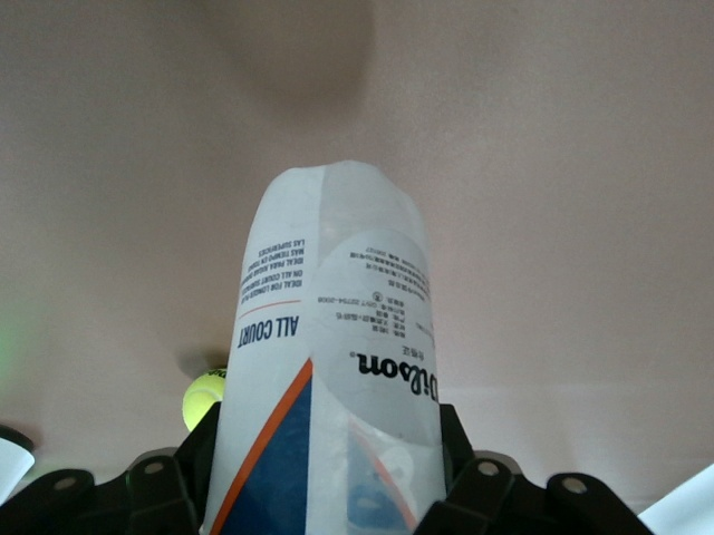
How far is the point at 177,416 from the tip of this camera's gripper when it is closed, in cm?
40.3

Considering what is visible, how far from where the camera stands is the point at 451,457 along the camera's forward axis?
0.395 feet

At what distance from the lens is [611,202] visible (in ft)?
0.93

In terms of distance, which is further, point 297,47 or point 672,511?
point 672,511

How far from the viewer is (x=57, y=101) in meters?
0.23

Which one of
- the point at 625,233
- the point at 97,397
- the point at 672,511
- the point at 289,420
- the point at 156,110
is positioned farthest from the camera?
the point at 672,511

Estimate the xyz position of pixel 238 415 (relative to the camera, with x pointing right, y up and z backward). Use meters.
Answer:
(-0.033, -0.038, -0.116)

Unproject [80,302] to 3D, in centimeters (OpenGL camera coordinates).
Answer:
(-22.6, -2.5, -34.7)

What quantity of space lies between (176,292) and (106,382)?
0.18 metres

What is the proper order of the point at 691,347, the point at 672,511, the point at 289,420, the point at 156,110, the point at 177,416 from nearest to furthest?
the point at 289,420 < the point at 156,110 < the point at 691,347 < the point at 177,416 < the point at 672,511

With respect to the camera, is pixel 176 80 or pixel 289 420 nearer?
pixel 289 420

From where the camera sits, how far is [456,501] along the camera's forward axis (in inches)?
3.72

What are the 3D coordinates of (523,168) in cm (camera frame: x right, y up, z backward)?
(10.0, 6.3, -26.3)

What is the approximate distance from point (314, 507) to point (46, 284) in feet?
1.09

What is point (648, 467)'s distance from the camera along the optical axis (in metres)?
0.64

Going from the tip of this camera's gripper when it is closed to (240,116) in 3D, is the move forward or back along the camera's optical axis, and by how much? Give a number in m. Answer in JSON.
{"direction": "forward", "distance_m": 0.072}

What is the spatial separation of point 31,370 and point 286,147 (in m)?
0.37

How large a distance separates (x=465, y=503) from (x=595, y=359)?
0.39 metres

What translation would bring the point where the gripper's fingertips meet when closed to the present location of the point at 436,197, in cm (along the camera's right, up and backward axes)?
(5.9, 11.0, -11.4)

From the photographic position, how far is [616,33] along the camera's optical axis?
20.8 centimetres

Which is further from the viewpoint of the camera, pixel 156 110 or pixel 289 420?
pixel 156 110

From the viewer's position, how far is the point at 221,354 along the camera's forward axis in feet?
1.33

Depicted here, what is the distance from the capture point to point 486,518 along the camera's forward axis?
0.09m

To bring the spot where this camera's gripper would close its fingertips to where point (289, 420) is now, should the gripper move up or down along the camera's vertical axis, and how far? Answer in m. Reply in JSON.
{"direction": "up", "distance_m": 0.025}

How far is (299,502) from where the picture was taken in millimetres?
98

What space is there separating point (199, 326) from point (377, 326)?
0.29 m

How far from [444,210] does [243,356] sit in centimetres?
19.5
